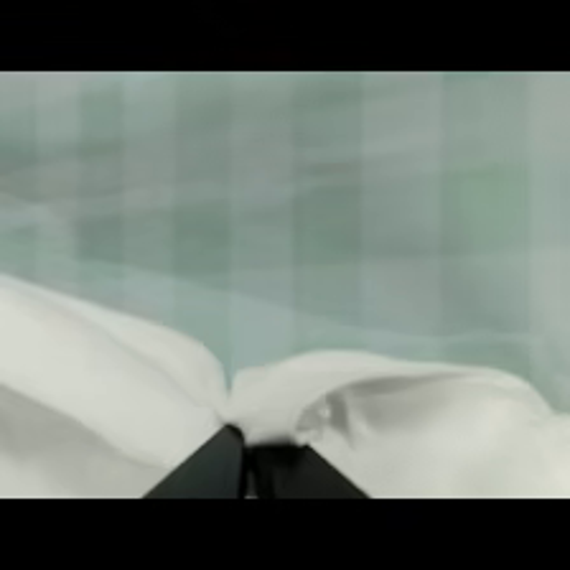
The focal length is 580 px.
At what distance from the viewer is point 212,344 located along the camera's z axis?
354 mm

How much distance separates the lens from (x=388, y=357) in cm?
30.0

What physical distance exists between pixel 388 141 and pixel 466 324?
0.335ft

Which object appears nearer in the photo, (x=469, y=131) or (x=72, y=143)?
(x=469, y=131)

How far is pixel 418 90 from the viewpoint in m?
0.29

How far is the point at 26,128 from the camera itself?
42.8 cm

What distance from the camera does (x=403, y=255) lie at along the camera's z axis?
29.7 cm

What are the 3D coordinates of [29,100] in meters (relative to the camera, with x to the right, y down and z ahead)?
(-0.157, -0.156, 0.422)

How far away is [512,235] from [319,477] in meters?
0.18

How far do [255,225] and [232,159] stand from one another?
0.141ft

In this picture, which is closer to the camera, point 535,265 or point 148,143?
point 535,265

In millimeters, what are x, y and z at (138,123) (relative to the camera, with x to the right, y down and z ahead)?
(-71, -126, 379)

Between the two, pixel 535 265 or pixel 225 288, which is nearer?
pixel 535 265

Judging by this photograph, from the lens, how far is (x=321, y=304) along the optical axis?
1.042 feet

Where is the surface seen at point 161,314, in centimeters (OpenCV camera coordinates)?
(-5.5, -0.2, 37.3)

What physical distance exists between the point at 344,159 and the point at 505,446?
0.542 ft

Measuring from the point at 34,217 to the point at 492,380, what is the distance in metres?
0.33

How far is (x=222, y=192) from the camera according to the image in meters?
0.35

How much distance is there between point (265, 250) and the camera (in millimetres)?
336

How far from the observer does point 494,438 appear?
274mm

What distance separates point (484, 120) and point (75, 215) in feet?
0.90
